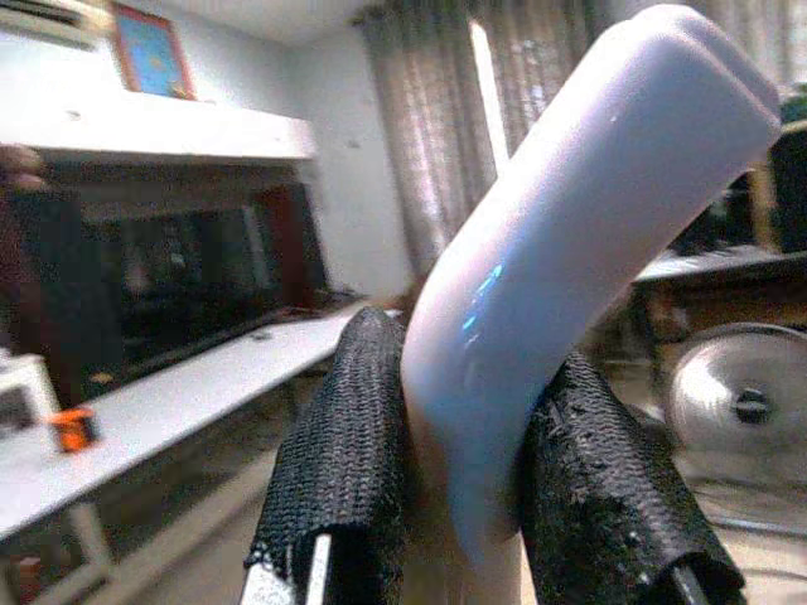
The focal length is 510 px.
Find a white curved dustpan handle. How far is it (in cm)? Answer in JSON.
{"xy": [662, 114], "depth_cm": 6.1}
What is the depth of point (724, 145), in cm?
6.2
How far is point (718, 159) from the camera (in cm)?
6.3
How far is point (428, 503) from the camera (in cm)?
7.2
